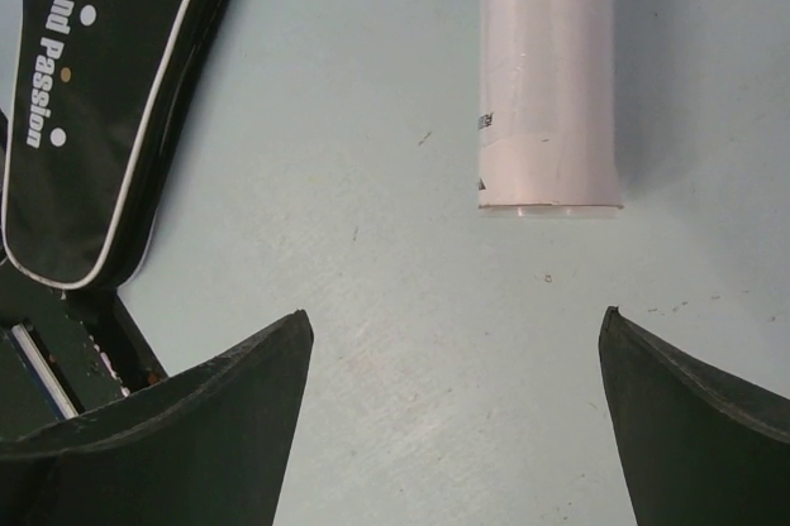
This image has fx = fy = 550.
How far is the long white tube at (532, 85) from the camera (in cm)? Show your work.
True size ≈ 5.8 cm
Opposite edges: (481, 85), (613, 85)
Size in the image = 613 - 481 = 132 px
Depth = focal length × true size / size in the image = 550 × 5.8 / 132 = 24.2 cm
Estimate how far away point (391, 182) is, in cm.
31.7
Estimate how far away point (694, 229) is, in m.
0.28
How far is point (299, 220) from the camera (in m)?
0.33
